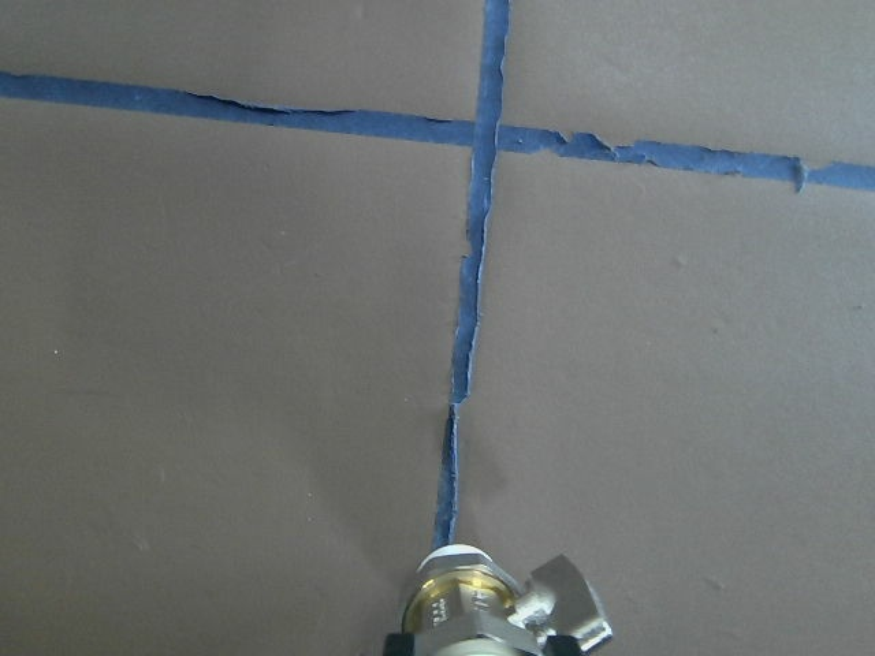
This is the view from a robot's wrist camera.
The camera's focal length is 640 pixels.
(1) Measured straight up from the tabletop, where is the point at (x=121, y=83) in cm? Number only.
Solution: 0.0
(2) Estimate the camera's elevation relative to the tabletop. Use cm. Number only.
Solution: 24.7
